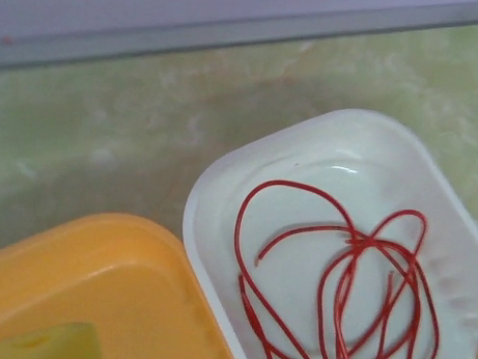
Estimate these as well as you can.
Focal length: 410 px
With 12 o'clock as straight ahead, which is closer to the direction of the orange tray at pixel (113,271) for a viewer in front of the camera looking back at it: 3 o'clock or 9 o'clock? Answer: 3 o'clock
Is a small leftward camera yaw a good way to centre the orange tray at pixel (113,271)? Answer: yes
